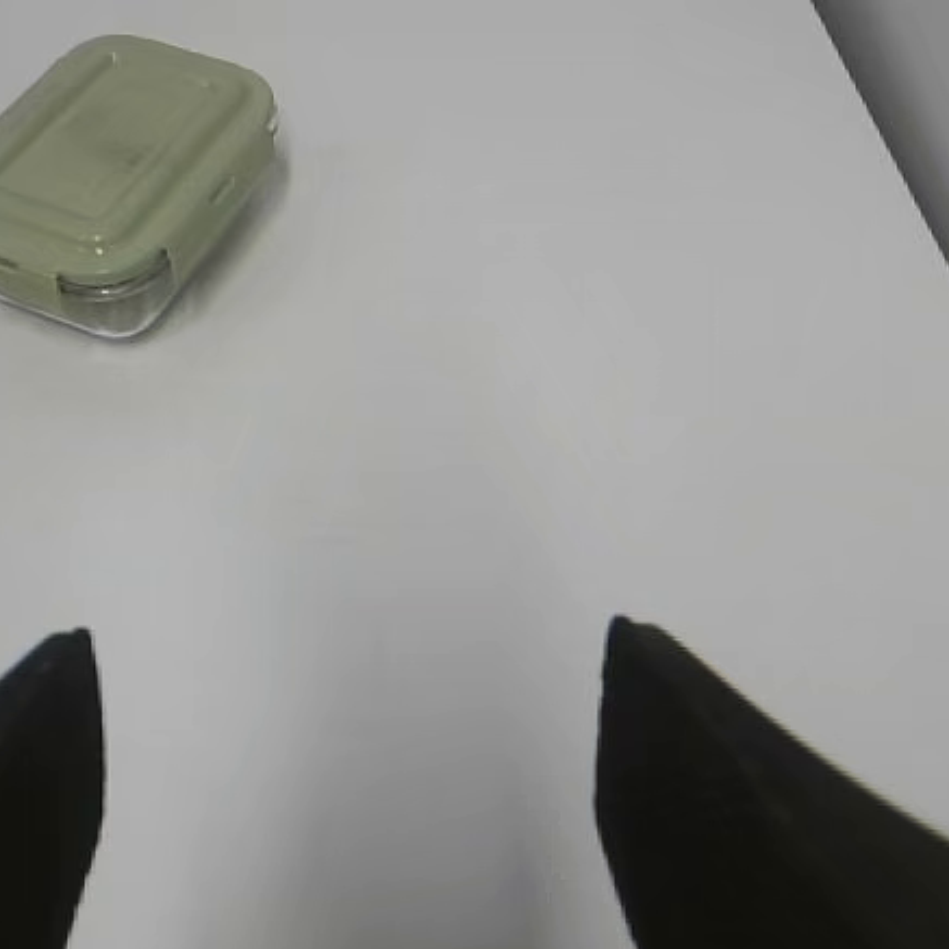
A gripper closing on the lunch box at pixel x=107, y=185 needs an opening of about 105 millimeters.
Along the camera's viewing axis, the lunch box at pixel x=107, y=185 is 420 millimeters out.
